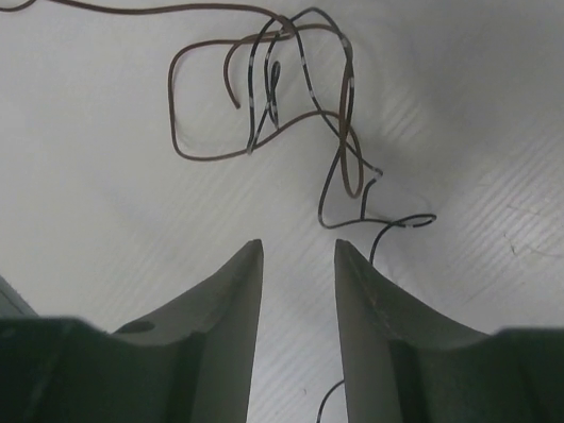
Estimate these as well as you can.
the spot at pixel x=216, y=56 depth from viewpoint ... 19 cm
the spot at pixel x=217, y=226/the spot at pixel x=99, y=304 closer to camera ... The spot at pixel x=217, y=226
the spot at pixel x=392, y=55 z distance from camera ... 16 cm
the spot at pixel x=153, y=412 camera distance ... 5 cm
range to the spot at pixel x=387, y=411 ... 7 cm
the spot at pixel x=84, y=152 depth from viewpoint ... 22 cm
